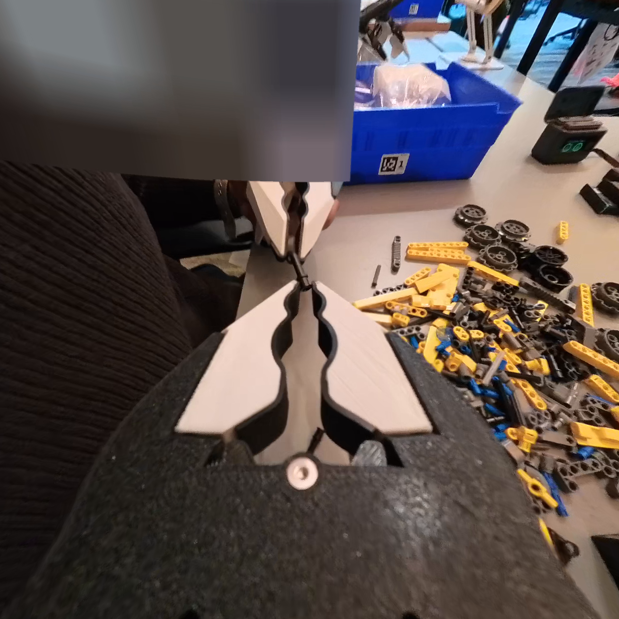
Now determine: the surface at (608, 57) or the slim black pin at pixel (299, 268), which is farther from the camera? the surface at (608, 57)
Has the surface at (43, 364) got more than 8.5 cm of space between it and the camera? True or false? true
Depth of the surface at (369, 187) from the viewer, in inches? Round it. 16 in
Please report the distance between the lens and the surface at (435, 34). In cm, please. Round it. 128 cm
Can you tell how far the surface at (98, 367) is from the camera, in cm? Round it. 15 cm
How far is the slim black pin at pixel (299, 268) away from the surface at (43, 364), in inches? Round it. 5 in
